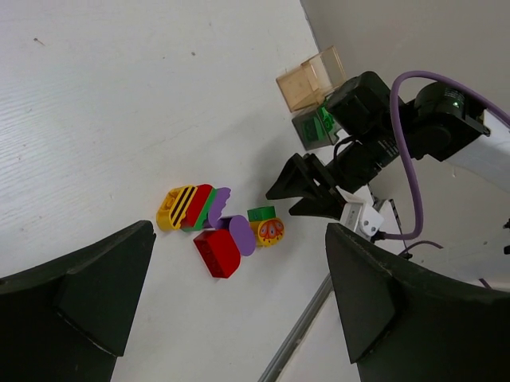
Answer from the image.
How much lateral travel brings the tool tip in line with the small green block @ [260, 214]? right by 2.2 cm
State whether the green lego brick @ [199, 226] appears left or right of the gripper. left
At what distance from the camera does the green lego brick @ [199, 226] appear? approx. 40.1 cm
